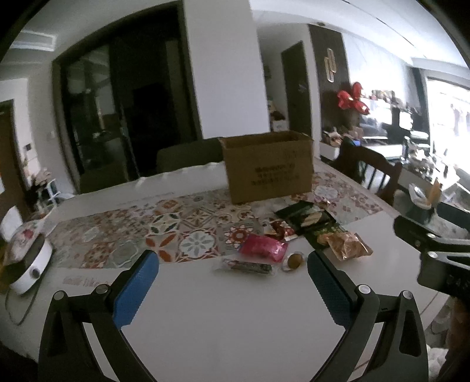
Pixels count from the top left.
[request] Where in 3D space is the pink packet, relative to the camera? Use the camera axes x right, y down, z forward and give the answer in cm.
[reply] 5.0, 8.0, 30.2
